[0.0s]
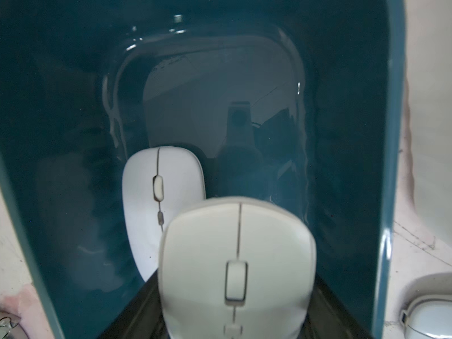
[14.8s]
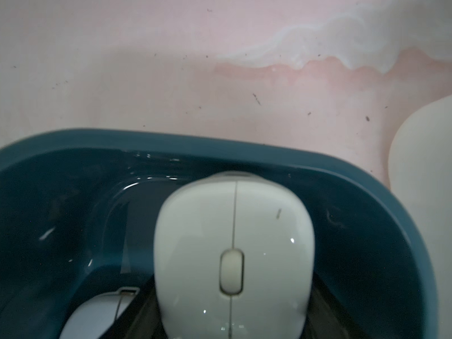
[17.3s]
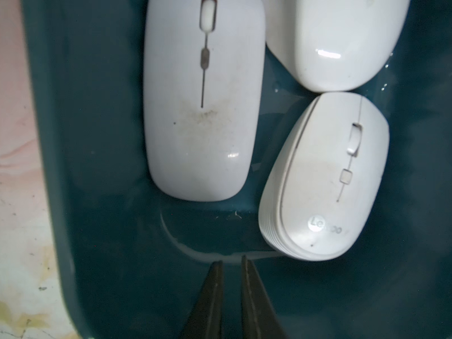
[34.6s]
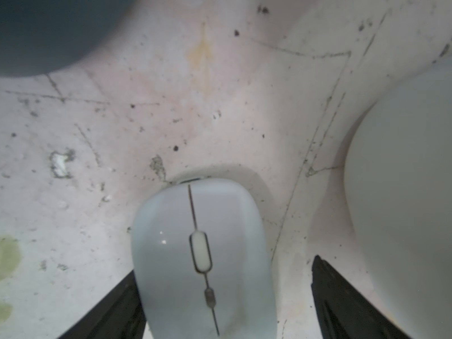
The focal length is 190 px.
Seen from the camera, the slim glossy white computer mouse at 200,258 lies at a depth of 3.0 in.
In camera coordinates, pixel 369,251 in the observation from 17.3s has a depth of 4.5 in.
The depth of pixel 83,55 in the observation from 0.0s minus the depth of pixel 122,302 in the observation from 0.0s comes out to -1.3 in.
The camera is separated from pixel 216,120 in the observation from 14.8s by 5.0 in.
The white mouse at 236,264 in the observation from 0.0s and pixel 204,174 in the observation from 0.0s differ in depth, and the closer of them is the white mouse at 236,264 in the observation from 0.0s.
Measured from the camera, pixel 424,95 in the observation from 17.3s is 3.6 in away.
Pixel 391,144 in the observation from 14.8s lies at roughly 5.1 in from the camera.
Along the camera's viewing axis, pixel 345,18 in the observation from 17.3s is 3.2 in out.
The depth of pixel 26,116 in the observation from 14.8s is 4.8 in.
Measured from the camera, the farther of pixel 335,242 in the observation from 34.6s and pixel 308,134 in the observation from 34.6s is pixel 335,242 in the observation from 34.6s.
